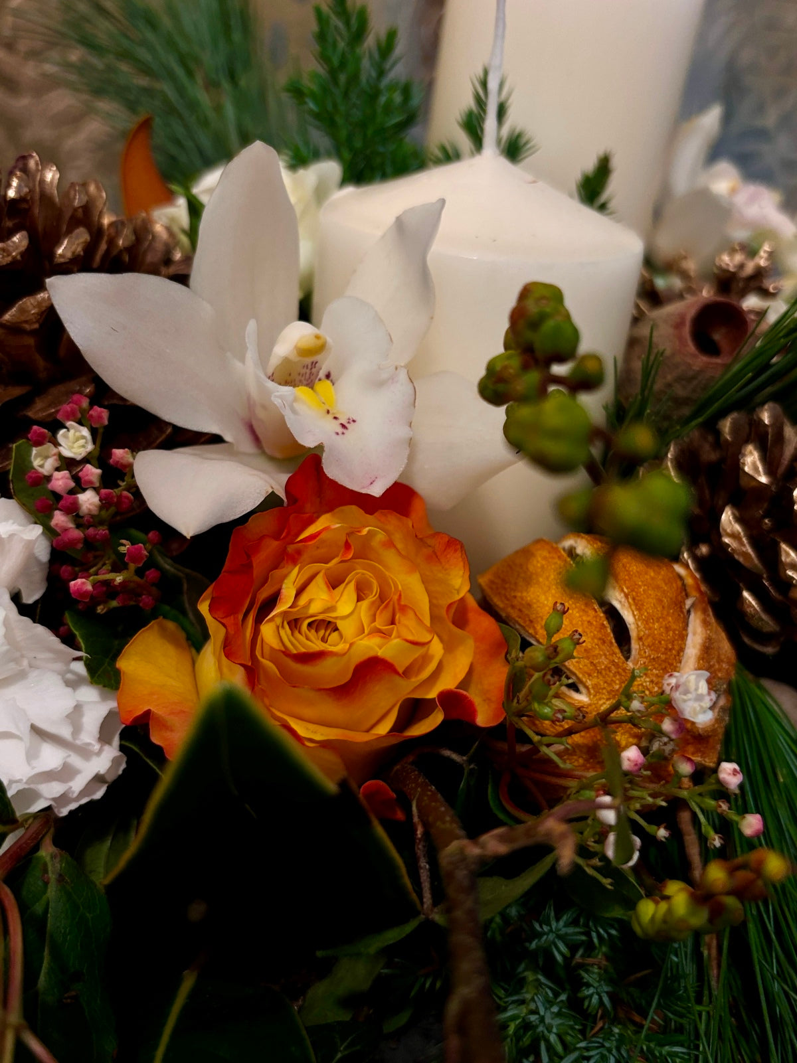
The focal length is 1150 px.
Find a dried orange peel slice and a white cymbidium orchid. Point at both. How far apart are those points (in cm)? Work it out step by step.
Dried orange peel slice: at (600, 656), depth: about 23.1 cm
White cymbidium orchid: at (260, 354), depth: about 24.3 cm
Gap across the image: about 9.3 cm
Depth gap = 24.3 - 23.1 = 1.2 cm
Straight-line distance = sqrt(gap across the image^2 + depth gap^2) = sqrt(9.3^2 + 1.2^2) = 9.4 cm
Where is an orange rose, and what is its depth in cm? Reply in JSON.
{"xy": [332, 627], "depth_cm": 21.3}
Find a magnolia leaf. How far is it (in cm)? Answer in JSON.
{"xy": [248, 857], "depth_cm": 20.2}
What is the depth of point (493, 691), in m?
0.223
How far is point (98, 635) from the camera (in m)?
0.230
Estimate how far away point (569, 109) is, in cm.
30.6
